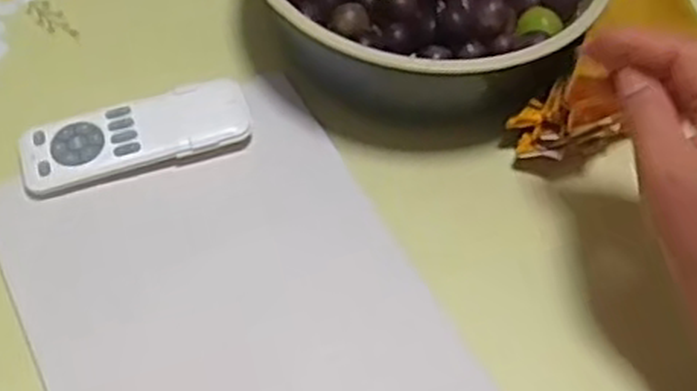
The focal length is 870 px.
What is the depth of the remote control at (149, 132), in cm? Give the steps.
Opposite edges: (20, 168), (249, 107)
Physical size across the view ≈ 13.6 cm
Size in the image = √((249 − 20)² + (168 − 107)²) = 237 px
Depth = focal length × physical size ÷ size in the image = 870 × 13.6 ÷ 237 = 49.9 cm
